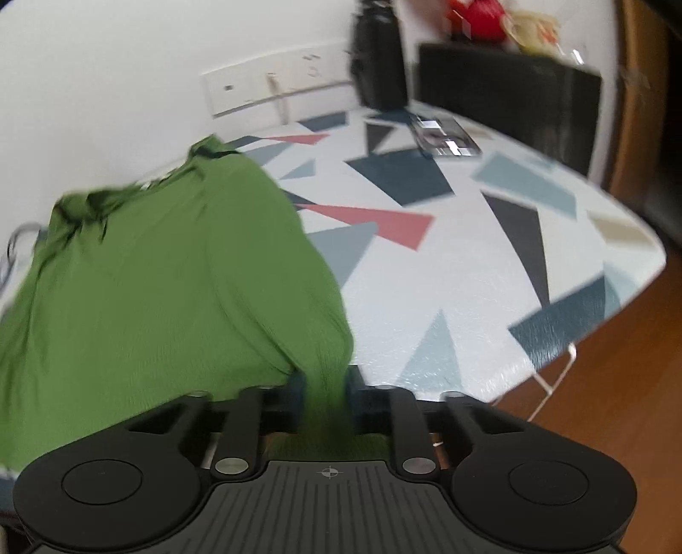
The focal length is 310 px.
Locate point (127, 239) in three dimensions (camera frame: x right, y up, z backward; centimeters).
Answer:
(-25.5, 7.5, -34.6)

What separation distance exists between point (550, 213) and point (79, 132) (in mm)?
771

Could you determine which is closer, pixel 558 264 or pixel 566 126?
pixel 558 264

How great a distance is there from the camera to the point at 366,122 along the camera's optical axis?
1.610ft

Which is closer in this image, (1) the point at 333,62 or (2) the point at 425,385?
(2) the point at 425,385

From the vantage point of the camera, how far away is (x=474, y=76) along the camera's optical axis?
1.373ft

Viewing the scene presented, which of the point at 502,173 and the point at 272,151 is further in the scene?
the point at 272,151

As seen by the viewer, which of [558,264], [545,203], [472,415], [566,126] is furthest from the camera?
[566,126]

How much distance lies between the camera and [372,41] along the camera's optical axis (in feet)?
1.462

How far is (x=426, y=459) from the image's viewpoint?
5.9cm

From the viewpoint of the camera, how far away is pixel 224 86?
488 mm

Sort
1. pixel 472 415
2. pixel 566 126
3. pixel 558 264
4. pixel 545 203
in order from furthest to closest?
pixel 566 126 > pixel 545 203 > pixel 558 264 > pixel 472 415

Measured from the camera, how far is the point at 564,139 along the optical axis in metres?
0.439

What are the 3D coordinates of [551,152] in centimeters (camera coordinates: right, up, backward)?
(42.3, 27.6, -45.3)

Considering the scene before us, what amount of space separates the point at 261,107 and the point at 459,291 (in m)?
0.547

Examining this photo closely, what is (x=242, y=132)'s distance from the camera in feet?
1.851

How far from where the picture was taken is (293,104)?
55.6 cm

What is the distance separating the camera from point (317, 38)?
1.549 feet

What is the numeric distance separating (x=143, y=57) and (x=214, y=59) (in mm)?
141

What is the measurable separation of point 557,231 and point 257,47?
57.6 centimetres

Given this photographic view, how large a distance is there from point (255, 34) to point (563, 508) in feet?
2.244

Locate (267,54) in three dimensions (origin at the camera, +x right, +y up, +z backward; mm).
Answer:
(-114, 460, -469)

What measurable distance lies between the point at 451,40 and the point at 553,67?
242mm
